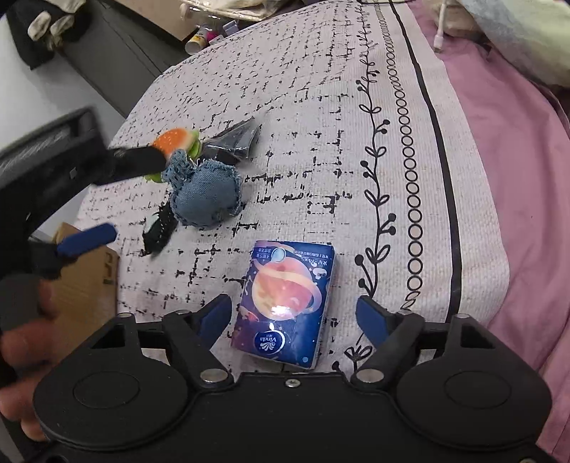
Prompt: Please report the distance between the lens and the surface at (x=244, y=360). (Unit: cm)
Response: 15.5cm

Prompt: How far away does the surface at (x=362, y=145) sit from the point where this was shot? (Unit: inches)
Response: 7.8in

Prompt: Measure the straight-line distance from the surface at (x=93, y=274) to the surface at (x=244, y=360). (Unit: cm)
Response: 22.2cm

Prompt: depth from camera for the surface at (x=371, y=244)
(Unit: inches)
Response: 6.5in

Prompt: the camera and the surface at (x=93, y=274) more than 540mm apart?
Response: No

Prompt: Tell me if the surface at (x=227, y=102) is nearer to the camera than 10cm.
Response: No

